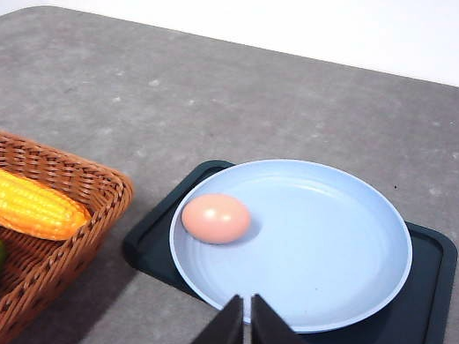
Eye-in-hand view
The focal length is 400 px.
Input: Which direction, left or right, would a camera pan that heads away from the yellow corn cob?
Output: Right
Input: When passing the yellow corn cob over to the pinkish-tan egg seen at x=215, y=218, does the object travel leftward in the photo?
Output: No
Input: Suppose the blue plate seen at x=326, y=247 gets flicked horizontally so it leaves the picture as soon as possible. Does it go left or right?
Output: Right
